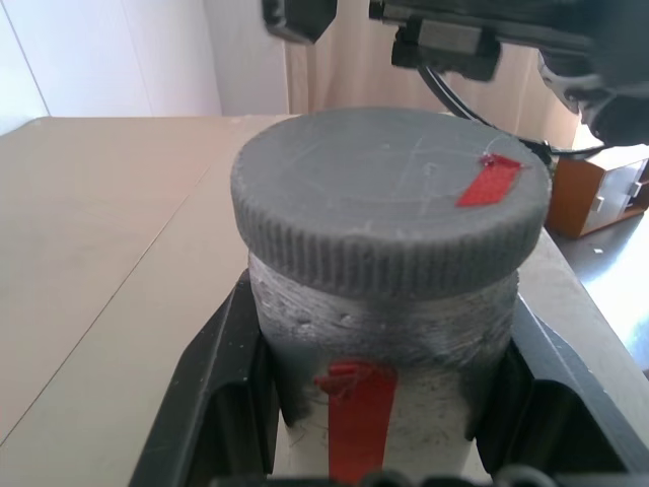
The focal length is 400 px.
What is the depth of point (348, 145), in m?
0.065
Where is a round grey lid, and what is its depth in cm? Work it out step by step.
Pixel: (404, 166)
Edge pixels: (234, 203), (548, 203)
Size in the image = 548 - 234 = 314 px
Actual size ≈ 4.4 cm
Depth = focal length * actual size / size in the image = 400 * 4.4 / 314 = 5.6 cm
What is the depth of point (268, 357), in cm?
6.7
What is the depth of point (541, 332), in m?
0.068
